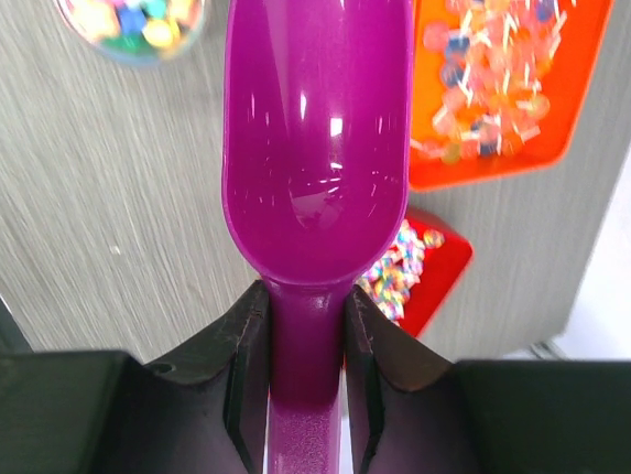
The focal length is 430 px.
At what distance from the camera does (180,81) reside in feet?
1.045

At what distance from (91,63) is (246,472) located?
30.2 cm

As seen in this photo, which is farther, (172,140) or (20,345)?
(20,345)

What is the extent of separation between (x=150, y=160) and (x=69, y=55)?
0.087m

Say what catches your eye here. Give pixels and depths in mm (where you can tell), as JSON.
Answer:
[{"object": "empty magenta plastic scoop", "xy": [314, 141], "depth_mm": 155}, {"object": "candy-filled clear jar", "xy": [129, 14]}]

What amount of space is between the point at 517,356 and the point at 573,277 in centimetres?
16.4

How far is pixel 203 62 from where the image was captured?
0.318m

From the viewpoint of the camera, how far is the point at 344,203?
0.146 m

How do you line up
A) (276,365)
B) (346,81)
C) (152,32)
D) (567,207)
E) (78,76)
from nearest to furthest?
(276,365), (346,81), (152,32), (78,76), (567,207)

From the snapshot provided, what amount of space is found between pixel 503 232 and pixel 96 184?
45.0 centimetres

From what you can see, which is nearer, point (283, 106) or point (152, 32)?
point (283, 106)

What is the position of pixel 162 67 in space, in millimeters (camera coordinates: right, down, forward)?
(-110, -122, 310)

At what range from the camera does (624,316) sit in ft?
1.963

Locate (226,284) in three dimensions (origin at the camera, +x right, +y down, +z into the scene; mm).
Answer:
(-88, 47, 425)

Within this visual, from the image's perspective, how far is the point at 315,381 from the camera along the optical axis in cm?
12.8

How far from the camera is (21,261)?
34.3cm

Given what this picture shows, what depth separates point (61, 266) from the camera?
356mm

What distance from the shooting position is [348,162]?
5.90 inches
